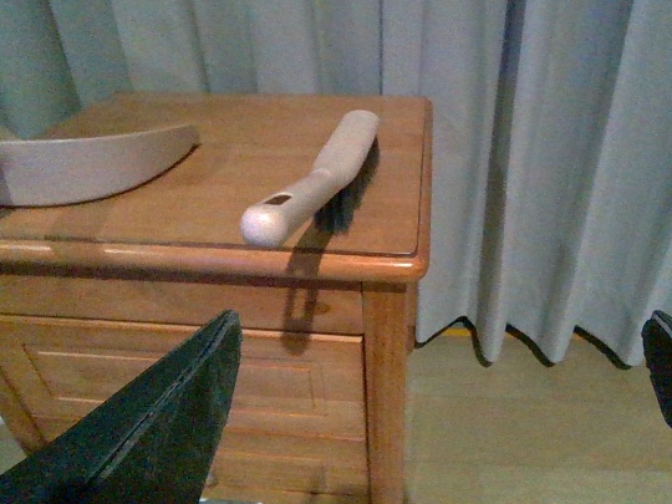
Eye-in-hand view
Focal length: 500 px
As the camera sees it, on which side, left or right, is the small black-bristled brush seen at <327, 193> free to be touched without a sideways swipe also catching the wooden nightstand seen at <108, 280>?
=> right
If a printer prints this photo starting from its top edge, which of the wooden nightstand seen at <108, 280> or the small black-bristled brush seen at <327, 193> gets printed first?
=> the small black-bristled brush
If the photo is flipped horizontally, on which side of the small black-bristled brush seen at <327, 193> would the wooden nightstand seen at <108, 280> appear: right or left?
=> right
